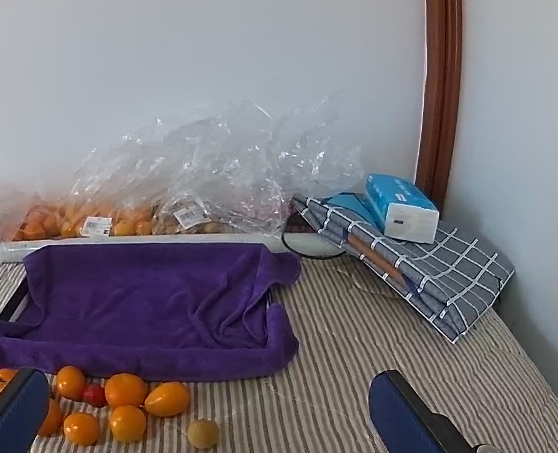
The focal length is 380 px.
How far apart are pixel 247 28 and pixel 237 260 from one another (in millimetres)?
396

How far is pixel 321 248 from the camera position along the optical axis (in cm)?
56.2

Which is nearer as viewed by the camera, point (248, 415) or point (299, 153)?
point (248, 415)

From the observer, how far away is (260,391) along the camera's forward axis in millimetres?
349

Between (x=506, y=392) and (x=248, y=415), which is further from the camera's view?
(x=506, y=392)

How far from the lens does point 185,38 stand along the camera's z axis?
1.877ft

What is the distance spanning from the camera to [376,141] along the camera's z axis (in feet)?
2.406

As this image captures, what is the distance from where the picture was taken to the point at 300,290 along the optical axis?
0.499 m

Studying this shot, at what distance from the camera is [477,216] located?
65.2cm

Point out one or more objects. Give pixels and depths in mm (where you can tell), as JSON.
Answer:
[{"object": "oranges", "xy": [127, 423], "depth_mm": 272}, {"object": "yellow-green fruit", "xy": [203, 432], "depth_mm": 283}, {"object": "towel", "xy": [140, 306], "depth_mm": 436}, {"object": "checked cloth", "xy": [435, 268]}]

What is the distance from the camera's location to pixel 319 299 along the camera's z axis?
487mm

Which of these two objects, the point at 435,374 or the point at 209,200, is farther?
the point at 209,200

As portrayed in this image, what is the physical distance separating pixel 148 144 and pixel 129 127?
50mm

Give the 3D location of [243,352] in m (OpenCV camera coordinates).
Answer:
(-0.032, 0.121, 0.347)

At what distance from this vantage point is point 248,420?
317 millimetres

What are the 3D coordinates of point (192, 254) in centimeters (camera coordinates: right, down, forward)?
(-12.0, 3.8, 51.6)

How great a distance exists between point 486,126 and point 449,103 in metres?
0.103

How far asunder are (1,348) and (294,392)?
32.4 centimetres
